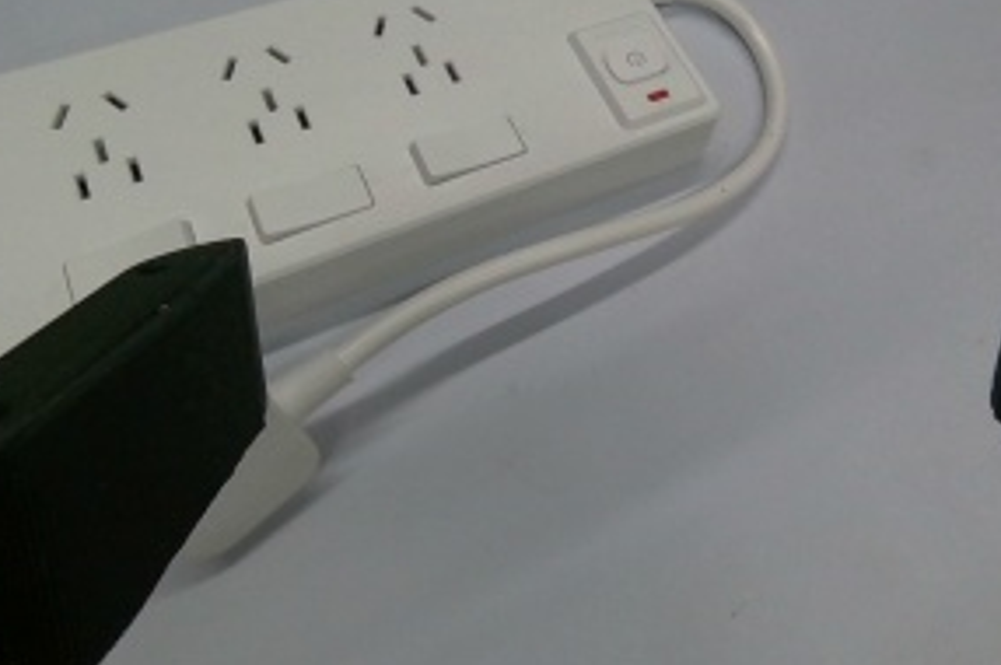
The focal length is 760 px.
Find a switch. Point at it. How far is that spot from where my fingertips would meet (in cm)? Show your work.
Where the fingertips would meet: at (646, 302), depth ≈ 11.2 cm
Switch: at (292, 208), depth ≈ 19.1 cm
Ahead = object depth - fingertip depth = 19.1 - 11.2 = 7.9 cm
Right of the fingertips ≈ -8.2 cm
Down from the fingertips ≈ -1.9 cm
Distance = √(ahead² + right² + down²) = √(7.9² + (-8.2)² + (-1.9)²) = 11.5 cm
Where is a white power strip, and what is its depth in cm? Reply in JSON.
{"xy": [358, 127], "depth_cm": 20.5}
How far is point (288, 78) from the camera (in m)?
0.21
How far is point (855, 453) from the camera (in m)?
0.21
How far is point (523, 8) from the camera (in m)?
0.23
